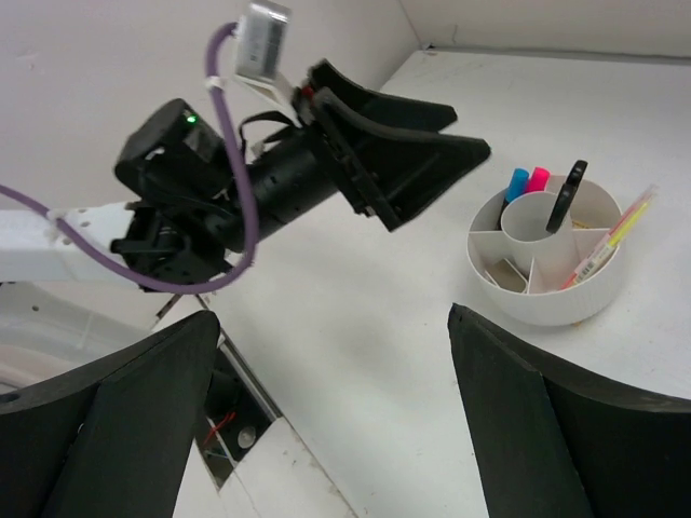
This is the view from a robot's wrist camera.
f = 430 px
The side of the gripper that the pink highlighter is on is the right.
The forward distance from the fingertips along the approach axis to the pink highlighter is 26.8 centimeters.
